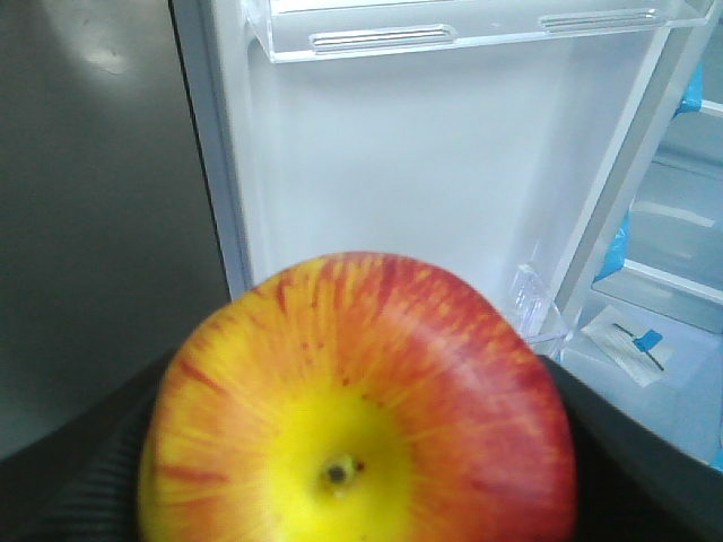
The 3D distance between the point at (598, 363) and the point at (403, 97) comes to 778 mm.
The distance from the point at (401, 168) to the point at (481, 244) is 144 mm.
Of the point at (481, 244) and the point at (401, 168), the camera is farther from the point at (481, 244).
